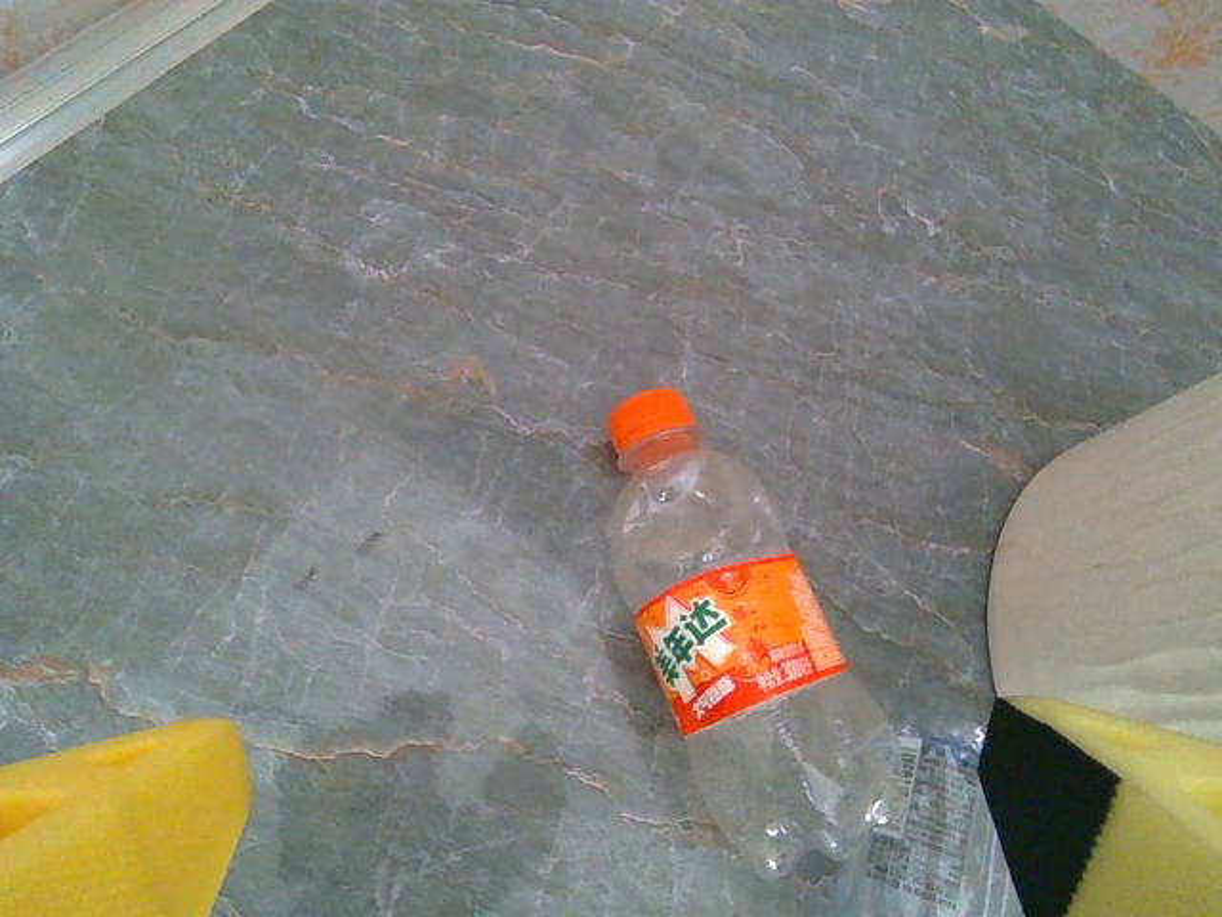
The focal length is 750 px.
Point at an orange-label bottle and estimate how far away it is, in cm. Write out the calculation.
Location: (739, 635)
Edge pixels: (656, 670), (818, 603)
Span in pixels = √((818 − 656)² + (670 − 603)²) = 175 px
Actual span ≈ 5.5 cm
Distance from the camera = focal length × actual span / span in pixels = 750 × 5.5 / 175 = 23.6 cm
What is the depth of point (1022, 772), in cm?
8.4
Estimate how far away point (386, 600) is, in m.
0.25
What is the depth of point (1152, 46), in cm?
44.8
